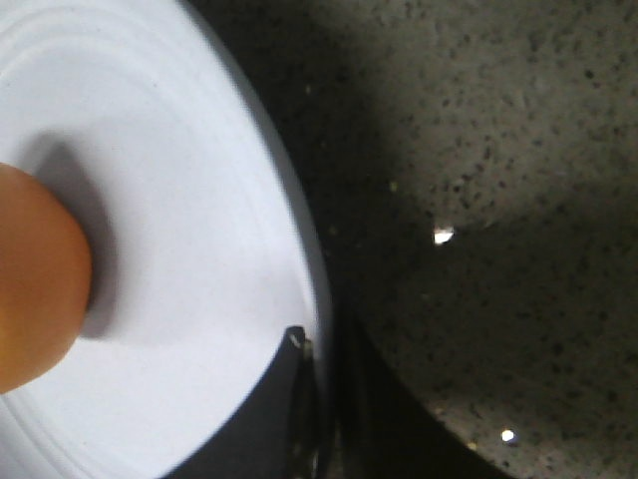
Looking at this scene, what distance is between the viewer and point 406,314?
13.5 centimetres

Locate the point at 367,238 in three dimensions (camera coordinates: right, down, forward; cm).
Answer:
(1.4, 0.3, 13.7)

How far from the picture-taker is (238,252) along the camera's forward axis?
0.15 meters

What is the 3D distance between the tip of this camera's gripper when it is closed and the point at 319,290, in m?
0.02

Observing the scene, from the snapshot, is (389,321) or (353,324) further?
(389,321)

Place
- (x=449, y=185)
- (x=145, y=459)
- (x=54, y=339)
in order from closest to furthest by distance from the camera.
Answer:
(x=449, y=185) < (x=54, y=339) < (x=145, y=459)

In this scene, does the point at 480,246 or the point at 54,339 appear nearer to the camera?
the point at 480,246

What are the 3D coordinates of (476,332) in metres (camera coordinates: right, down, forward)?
(0.041, 0.027, 0.128)

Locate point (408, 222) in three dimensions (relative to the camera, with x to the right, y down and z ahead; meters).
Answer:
(0.025, -0.002, 0.131)

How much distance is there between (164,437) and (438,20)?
16.2 centimetres

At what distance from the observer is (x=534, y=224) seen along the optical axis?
0.385ft

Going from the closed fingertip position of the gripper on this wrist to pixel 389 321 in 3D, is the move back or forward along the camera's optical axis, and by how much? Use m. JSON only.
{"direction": "forward", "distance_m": 0.021}

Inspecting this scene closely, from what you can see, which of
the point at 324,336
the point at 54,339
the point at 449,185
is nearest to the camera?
the point at 324,336

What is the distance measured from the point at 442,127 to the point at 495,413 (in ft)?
0.25

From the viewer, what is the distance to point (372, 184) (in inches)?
5.26

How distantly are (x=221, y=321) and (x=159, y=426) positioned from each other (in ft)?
0.18

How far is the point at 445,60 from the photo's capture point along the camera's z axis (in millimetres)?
121

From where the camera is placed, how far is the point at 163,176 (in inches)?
6.04

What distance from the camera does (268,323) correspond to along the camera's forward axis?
0.14 m

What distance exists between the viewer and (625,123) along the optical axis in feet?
0.35

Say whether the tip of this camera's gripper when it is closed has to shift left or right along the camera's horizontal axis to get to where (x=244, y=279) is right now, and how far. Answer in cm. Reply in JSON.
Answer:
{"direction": "left", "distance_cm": 2.4}

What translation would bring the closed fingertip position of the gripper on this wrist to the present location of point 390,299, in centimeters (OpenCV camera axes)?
(1.8, -1.2, 2.0)

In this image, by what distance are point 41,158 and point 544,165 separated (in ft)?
0.54

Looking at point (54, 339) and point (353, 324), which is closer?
point (353, 324)

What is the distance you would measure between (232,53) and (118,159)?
0.05 meters

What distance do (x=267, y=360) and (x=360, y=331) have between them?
0.160 ft

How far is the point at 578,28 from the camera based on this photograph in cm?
10.8
